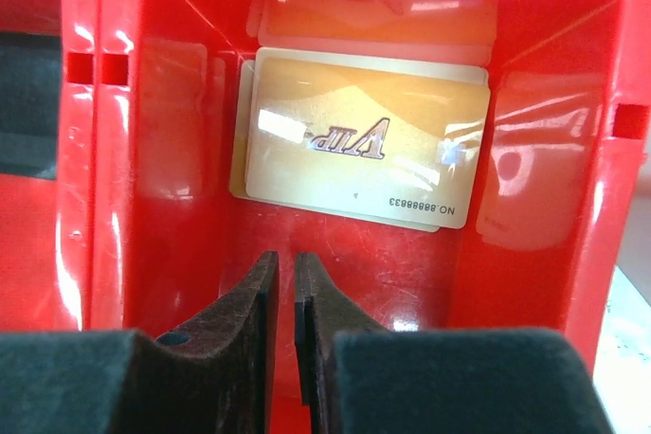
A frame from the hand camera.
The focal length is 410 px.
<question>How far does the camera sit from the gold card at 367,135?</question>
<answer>It's roughly 0.150 m from the lens.</answer>
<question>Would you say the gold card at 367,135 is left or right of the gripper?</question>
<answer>For the gold card at 367,135, it's right.</answer>
